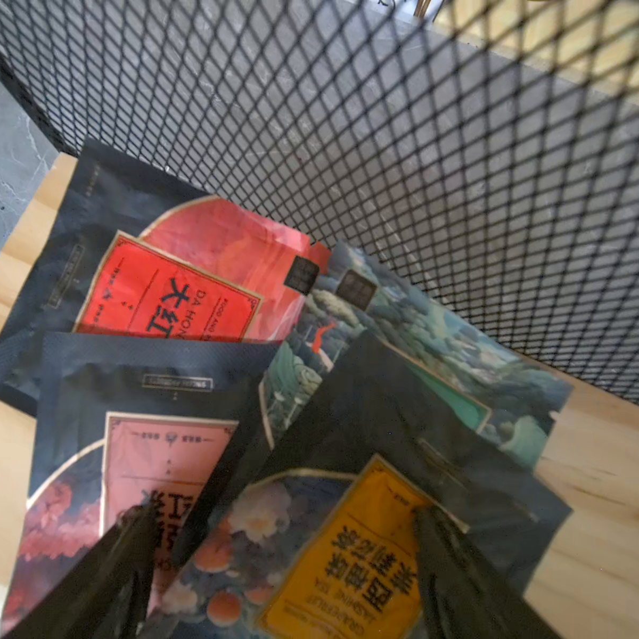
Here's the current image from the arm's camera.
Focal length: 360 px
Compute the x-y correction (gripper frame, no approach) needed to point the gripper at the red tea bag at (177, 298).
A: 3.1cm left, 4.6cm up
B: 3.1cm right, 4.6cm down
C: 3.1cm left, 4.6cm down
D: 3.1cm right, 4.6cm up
A
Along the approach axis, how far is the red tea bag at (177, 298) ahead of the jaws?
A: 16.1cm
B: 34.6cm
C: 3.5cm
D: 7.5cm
C
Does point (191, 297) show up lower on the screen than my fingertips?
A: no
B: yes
A
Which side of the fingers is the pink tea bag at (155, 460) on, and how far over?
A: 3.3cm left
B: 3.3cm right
A
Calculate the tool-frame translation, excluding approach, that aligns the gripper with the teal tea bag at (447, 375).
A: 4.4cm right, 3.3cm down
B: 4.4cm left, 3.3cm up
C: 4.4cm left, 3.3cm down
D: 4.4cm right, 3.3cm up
D
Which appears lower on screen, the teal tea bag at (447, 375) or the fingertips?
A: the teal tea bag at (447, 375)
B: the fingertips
B
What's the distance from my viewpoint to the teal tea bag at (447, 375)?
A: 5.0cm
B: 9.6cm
B
